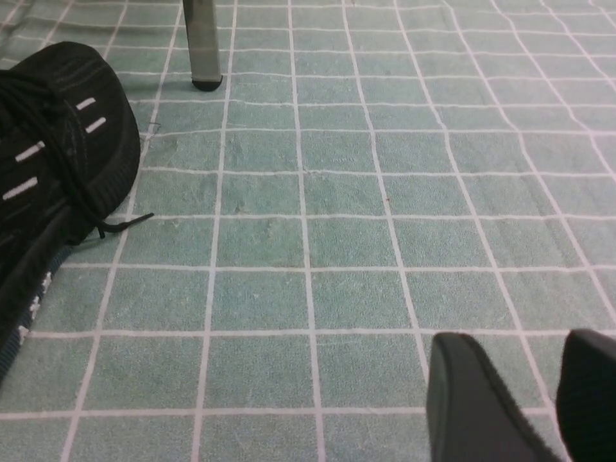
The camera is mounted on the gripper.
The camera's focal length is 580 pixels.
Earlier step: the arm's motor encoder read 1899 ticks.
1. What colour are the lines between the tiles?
The lines between the tiles are pale pinkish white.
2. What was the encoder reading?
The encoder reading was 1899 ticks.
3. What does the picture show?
A tiled floor with a black fabric item, possibly a bag, on the left, the bottom of a post or leg at the top, and dark gripper fingers at the lower right.
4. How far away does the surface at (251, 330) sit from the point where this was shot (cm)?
That's 27.9 cm.
